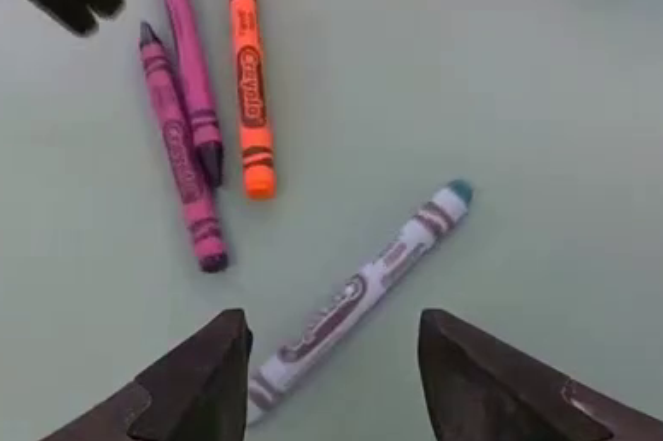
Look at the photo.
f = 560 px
Operator: Which way could the orange crayon at (248, 81) slide in the image and risk hitting the blue-grey paper-wrapped crayon at (359, 298), left or right?
Robot: Right.
Operator: With x increasing rightward in the image, would sorting the list [the blue-grey paper-wrapped crayon at (359, 298), the orange crayon at (248, 81)] by ascending x leave it unchanged?
Robot: No.
